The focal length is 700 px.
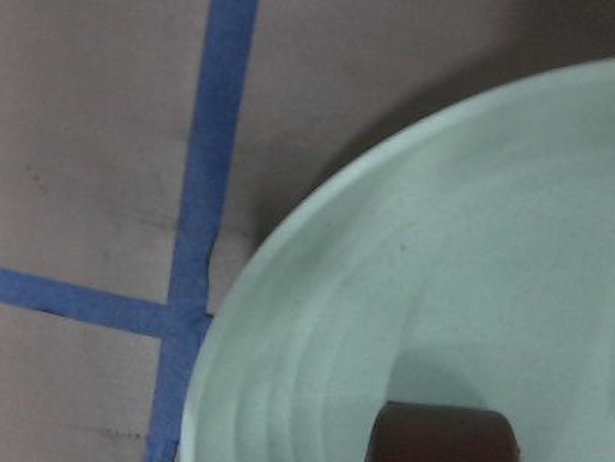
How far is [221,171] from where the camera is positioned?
163mm

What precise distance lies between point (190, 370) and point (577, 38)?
0.404 feet

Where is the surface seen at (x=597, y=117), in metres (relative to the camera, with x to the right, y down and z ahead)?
(0.056, -0.022, 0.134)

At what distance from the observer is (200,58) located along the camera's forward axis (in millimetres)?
155

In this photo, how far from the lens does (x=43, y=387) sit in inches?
7.61

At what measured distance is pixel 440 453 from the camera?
5.93 inches

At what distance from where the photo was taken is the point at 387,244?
15.9 cm

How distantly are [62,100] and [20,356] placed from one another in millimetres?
73

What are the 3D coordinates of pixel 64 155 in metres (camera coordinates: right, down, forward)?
(-0.057, -0.018, 0.167)

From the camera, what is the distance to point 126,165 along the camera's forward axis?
0.166 metres

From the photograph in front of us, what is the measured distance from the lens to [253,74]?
0.506 feet

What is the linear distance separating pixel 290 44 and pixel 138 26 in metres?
0.033

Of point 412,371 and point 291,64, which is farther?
point 412,371

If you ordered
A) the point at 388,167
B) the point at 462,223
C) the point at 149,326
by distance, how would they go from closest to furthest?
the point at 388,167 < the point at 462,223 < the point at 149,326

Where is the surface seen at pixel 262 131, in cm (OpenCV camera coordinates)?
(-1.0, -2.3, 15.9)

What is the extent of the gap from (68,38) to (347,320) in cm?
9.0

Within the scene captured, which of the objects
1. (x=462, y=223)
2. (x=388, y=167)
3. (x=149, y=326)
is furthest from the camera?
(x=149, y=326)

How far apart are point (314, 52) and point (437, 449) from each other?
0.090m

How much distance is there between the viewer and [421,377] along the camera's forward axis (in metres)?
0.174

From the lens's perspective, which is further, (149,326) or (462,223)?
(149,326)

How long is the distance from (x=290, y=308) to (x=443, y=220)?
0.040 m

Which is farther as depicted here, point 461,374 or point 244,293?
point 461,374

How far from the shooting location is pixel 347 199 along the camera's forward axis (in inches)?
5.42
